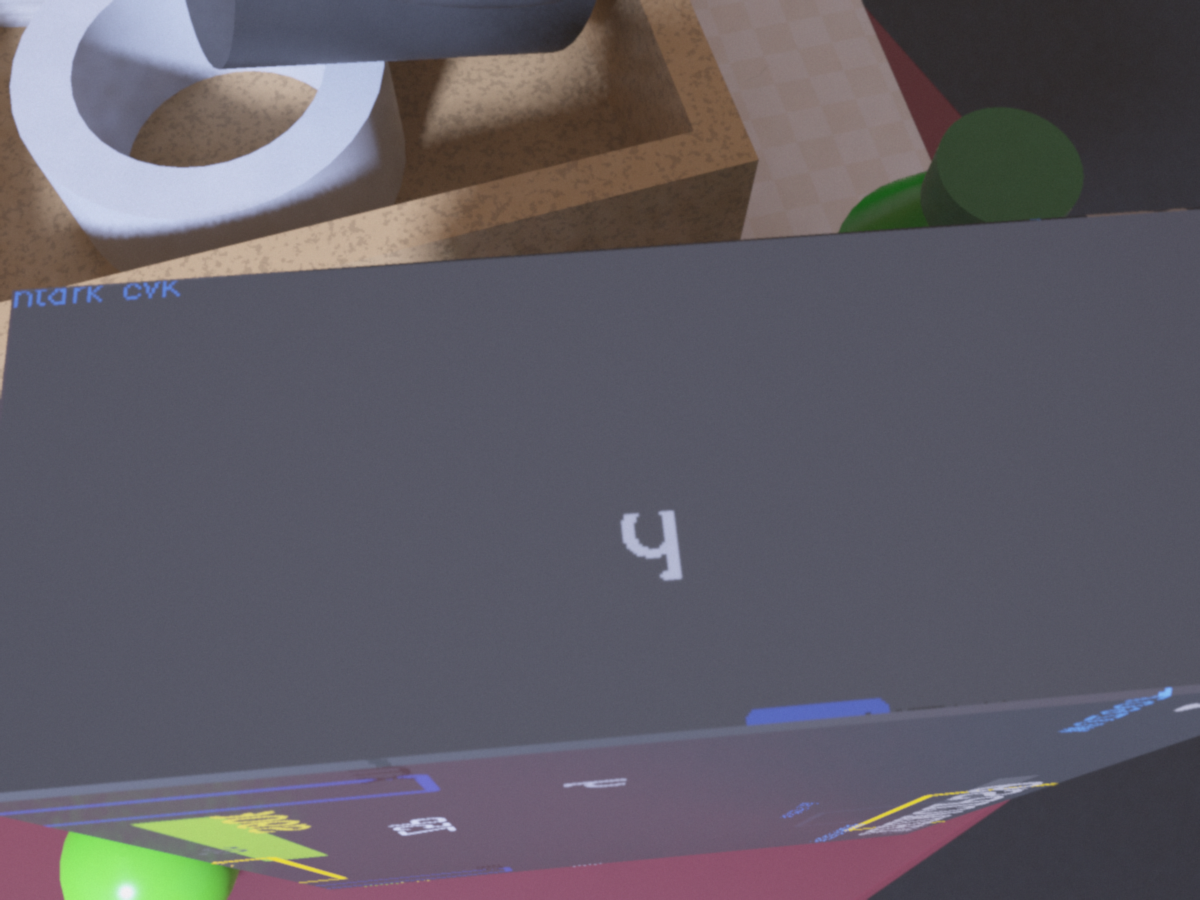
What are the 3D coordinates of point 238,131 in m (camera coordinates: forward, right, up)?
(0.406, -0.124, 0.109)

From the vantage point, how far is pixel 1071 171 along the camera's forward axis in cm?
24.3

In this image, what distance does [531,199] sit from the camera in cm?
31.2

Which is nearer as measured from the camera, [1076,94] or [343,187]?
[343,187]

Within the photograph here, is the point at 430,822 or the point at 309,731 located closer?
the point at 309,731

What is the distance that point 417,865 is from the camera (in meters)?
0.265

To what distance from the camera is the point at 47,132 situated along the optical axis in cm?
34.7

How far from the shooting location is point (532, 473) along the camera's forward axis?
0.141 metres

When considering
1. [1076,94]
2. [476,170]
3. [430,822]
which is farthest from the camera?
[1076,94]

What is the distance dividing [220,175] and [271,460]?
0.747 ft

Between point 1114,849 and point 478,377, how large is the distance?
1115 millimetres

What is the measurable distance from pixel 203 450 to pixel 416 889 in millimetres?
213

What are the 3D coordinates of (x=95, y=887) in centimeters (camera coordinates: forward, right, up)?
(28.0, -11.9, -10.3)

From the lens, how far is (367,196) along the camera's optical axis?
0.373 m

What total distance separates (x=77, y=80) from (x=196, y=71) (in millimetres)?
57

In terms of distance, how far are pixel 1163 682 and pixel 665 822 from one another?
4.42 inches

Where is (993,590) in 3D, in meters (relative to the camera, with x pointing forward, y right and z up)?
(0.136, 0.045, -0.016)

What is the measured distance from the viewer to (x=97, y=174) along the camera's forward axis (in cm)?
34.2

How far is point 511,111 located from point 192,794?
319 millimetres

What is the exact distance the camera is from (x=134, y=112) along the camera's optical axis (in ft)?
1.312

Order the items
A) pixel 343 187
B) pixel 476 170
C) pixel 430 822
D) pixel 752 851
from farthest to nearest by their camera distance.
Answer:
1. pixel 476 170
2. pixel 343 187
3. pixel 752 851
4. pixel 430 822

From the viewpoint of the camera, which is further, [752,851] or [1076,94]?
[1076,94]

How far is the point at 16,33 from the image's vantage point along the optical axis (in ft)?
1.381
